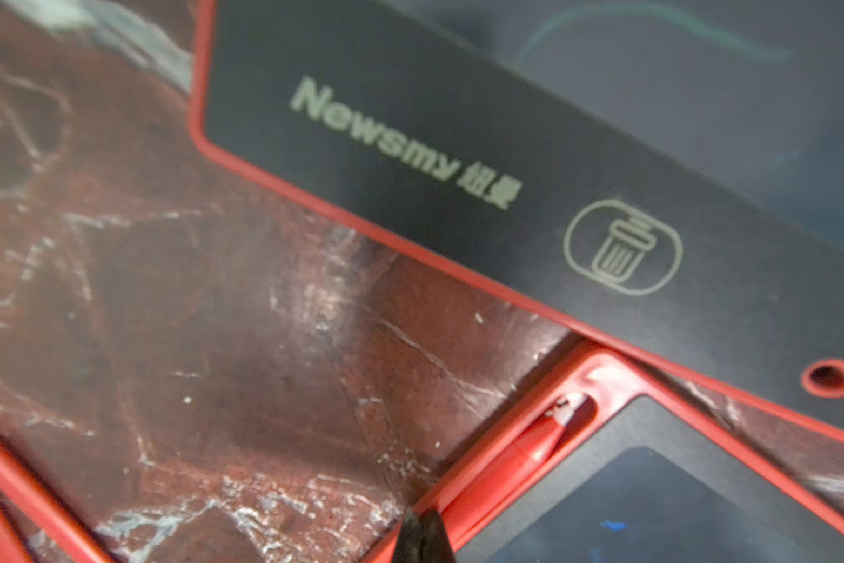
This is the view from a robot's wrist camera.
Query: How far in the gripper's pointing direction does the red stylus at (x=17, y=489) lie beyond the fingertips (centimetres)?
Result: 0.8
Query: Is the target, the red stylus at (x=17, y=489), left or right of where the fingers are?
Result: left
